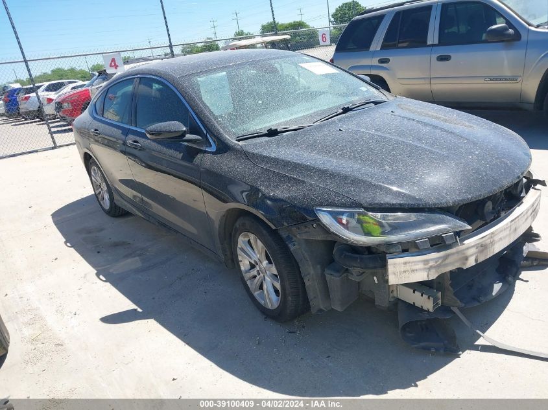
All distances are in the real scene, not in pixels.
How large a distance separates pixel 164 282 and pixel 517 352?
280cm

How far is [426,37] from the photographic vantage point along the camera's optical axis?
701 cm

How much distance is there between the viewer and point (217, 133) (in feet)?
10.9

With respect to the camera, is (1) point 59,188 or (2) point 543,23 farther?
(1) point 59,188

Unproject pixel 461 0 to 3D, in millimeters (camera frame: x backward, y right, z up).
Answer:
(-6590, 2708, 2951)

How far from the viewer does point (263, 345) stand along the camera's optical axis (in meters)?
3.05

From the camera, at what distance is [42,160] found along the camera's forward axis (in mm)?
9938

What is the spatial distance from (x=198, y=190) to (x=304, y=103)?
3.68 ft

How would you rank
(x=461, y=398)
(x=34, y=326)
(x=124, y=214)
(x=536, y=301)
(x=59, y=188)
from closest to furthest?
(x=461, y=398) → (x=536, y=301) → (x=34, y=326) → (x=124, y=214) → (x=59, y=188)

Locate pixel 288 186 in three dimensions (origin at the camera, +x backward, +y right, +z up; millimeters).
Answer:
(-2793, 87, 115)

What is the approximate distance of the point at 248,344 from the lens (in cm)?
309

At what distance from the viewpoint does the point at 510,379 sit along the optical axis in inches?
97.7

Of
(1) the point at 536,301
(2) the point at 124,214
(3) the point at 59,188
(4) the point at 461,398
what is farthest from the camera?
(3) the point at 59,188

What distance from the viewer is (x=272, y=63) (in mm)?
4094

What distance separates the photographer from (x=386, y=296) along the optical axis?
265 centimetres

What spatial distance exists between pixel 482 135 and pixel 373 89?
1343 mm

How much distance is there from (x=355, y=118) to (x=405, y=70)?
4335 mm

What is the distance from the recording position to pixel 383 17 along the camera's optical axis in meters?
7.57

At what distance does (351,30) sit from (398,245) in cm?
657

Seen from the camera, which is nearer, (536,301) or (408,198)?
(408,198)

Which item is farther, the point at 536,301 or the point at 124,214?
the point at 124,214

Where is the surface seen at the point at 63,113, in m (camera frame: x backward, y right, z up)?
(-13.27, -6.13, 2.66)

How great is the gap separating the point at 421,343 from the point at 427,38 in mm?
5650
